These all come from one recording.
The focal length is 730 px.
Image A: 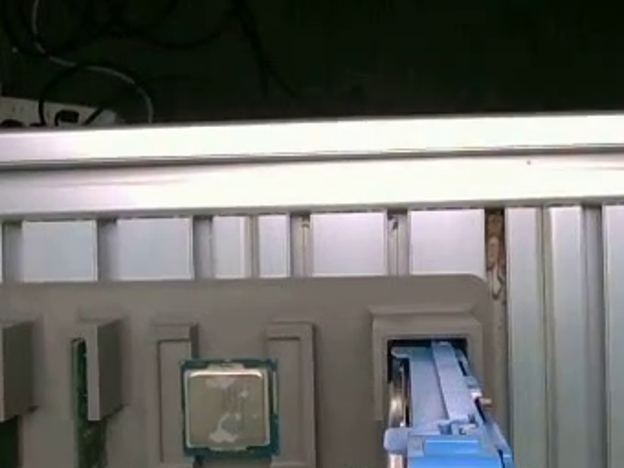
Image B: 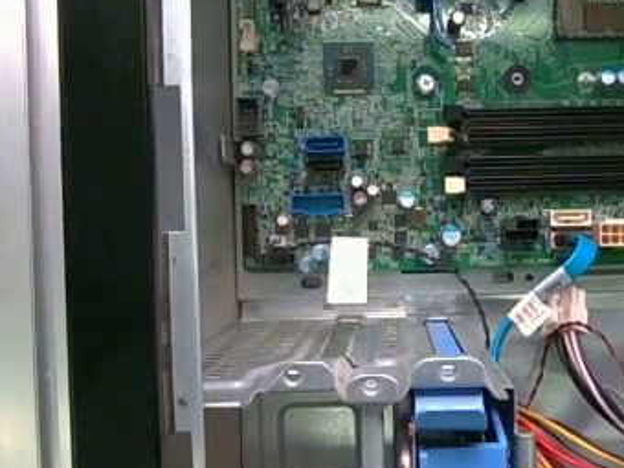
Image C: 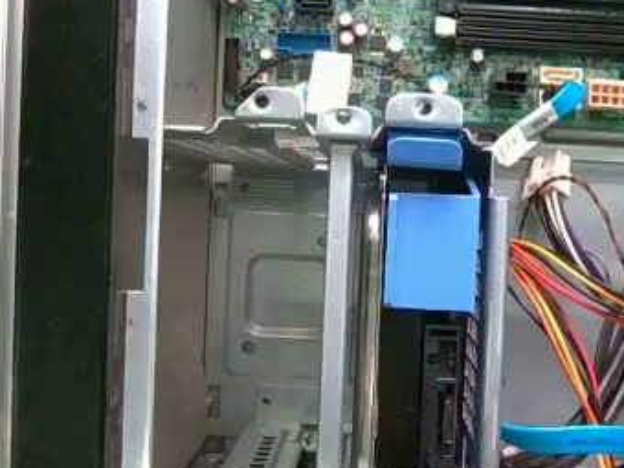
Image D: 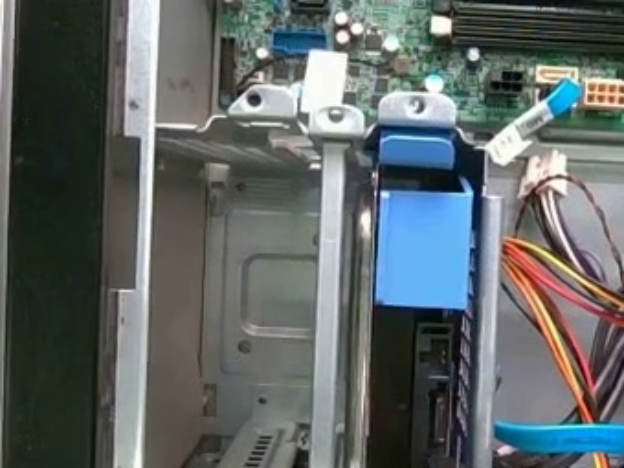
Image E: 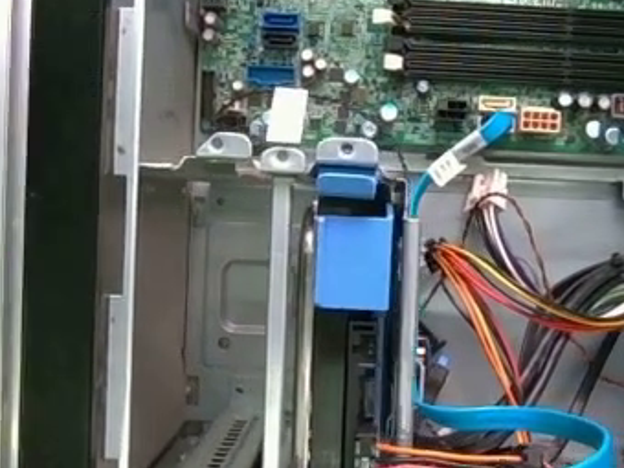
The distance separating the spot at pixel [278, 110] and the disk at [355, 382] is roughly 12.3 cm.
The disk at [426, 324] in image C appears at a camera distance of 16.8 cm.
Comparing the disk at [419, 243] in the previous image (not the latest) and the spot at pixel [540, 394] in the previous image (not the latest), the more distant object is the spot at pixel [540, 394] in the previous image (not the latest).
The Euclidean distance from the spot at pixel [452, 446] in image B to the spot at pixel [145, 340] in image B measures 7.5 cm.
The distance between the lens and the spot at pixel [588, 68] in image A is 109.3 cm.
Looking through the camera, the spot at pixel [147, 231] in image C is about 15.9 cm away.
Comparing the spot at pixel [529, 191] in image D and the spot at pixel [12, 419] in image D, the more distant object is the spot at pixel [529, 191] in image D.
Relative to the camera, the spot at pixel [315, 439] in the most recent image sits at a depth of 21.4 cm.
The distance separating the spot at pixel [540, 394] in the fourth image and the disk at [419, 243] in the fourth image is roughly 18.2 cm.
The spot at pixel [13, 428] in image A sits 30.3 cm from the camera.
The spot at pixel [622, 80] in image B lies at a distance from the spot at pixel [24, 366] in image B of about 29.6 cm.
